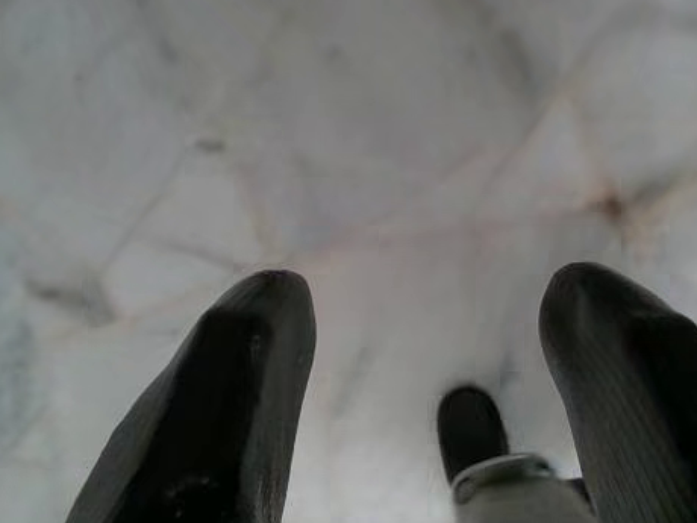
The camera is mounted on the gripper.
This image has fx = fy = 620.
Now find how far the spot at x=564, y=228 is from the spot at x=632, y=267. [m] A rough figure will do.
They're about 0.08 m apart.
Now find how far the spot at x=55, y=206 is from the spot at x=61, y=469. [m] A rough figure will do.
They're about 0.32 m apart.
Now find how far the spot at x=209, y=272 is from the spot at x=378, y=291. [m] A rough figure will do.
They're about 0.20 m apart.
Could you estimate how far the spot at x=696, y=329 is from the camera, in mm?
Approximately 71 mm.
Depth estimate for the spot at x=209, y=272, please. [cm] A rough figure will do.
Close to 72 cm.
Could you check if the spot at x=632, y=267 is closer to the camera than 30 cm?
No
